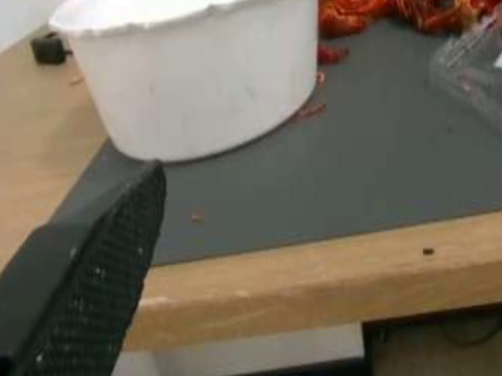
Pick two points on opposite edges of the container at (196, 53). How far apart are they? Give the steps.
Real span ≈ 17.8 cm
Opposite edges: (91, 93), (316, 8)
Span in the image = √((316 - 91)² + (93 - 8)²) = 241 px
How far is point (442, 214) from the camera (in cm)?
27.9
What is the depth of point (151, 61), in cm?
33.4
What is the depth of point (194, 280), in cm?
27.0
